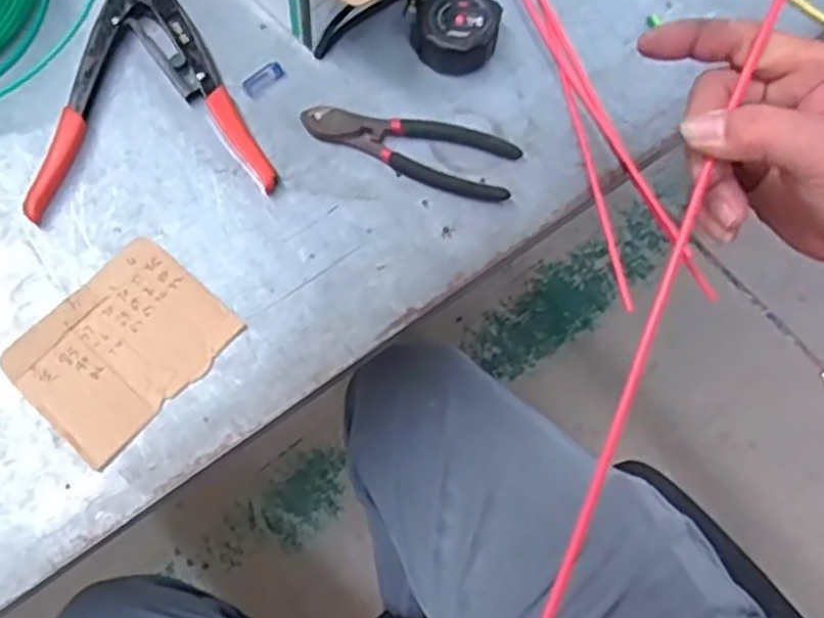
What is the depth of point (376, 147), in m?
0.56
